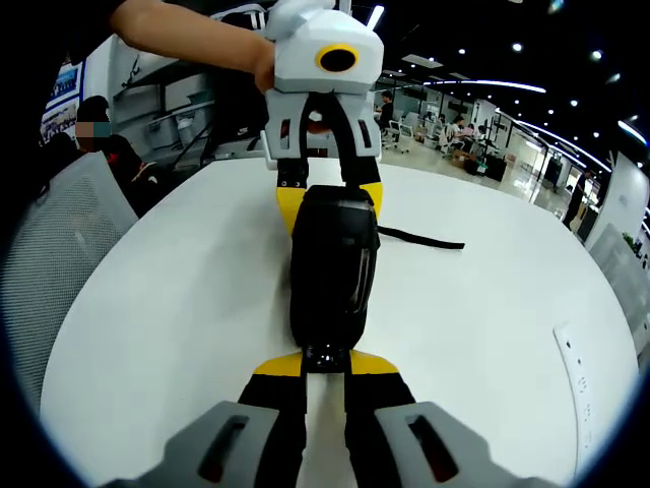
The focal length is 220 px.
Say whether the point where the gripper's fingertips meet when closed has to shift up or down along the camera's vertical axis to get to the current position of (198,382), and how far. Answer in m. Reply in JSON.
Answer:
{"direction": "down", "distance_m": 0.024}

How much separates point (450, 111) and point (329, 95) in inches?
248.46

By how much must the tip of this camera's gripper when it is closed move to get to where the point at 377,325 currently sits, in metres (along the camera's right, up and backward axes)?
(0.032, 0.007, -0.025)

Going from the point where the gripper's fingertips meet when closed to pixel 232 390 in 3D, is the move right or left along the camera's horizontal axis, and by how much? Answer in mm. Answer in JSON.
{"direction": "left", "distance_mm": 65}

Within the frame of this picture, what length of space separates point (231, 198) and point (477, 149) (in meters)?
5.14

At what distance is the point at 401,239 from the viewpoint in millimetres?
236

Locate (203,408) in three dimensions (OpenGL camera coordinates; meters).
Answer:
(-0.078, -0.097, -0.090)

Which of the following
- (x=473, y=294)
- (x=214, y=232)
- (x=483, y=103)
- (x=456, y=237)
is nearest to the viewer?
(x=473, y=294)

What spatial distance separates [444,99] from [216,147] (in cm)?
596.3

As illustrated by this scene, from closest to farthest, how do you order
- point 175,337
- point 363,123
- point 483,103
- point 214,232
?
point 175,337
point 363,123
point 214,232
point 483,103

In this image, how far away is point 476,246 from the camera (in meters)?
0.24

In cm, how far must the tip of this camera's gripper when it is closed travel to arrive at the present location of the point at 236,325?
7.4

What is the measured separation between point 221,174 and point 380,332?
40.6 cm

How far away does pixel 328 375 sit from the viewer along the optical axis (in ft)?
0.39

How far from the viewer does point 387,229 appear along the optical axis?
0.773 ft

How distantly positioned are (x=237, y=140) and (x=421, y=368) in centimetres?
106.6

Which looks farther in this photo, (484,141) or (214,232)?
(484,141)

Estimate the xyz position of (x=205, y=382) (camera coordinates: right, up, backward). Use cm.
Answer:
(-8.0, -8.5, -10.4)

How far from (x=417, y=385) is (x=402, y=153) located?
4.46 meters

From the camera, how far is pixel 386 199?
0.31 metres

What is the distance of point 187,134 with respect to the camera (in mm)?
869

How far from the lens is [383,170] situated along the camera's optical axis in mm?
429

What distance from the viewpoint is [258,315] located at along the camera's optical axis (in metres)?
0.15

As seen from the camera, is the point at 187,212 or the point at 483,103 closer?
the point at 187,212

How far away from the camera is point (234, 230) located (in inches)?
9.06

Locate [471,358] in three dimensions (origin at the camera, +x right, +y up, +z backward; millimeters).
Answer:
(111, -83, -125)
